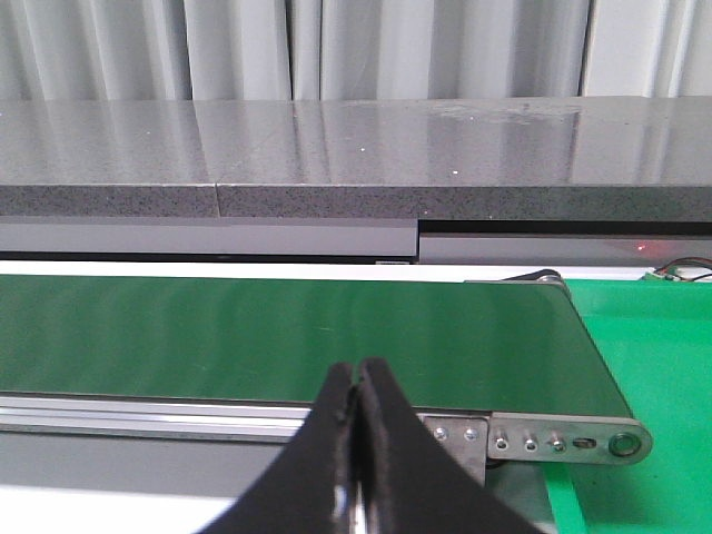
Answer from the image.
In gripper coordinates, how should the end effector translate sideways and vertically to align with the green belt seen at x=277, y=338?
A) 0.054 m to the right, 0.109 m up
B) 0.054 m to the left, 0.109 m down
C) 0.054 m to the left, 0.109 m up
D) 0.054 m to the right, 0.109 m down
B)
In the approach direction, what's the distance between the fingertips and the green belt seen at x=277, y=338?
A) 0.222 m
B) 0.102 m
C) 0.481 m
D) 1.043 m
A)
